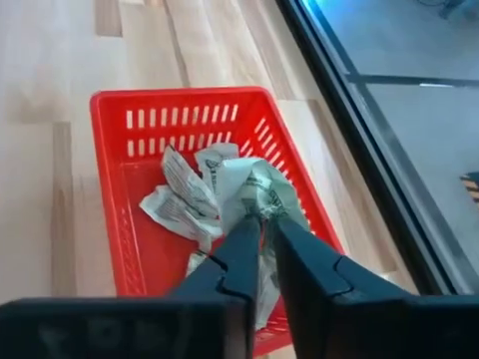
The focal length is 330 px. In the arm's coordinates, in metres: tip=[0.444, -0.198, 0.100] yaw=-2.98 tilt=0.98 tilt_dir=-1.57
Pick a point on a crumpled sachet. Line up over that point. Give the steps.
Crumpled sachet: at (256, 187)
Spot straight below the gripper: (216, 306)
Gap right in the image ≈ -0.009 m (measured parallel to the ground, though from here the point appears right of the landing spot)
Gap up in the image ≈ 0.011 m
Image right, in the arm's axes = (cos(yaw), sin(yaw)) = (cos(-2.98), sin(-2.98)) = (-0.987, -0.161)
Image up, in the arm's axes = (-sin(yaw), cos(yaw)) = (0.161, -0.987)
Move = gap right × image right + gap up × image up = -0.009 × (-0.987, -0.161) + 0.011 × (0.161, -0.987) = (0.011, -0.009) m
Goal = tip + move = (0.444, -0.198) + (0.011, -0.009) = (0.455, -0.207) m
Length of the move = √(0.011² + (-0.009)²) = 0.014 m
Lined up to begin with (within 0.02 m)? 0.014 < 0.02, so yes
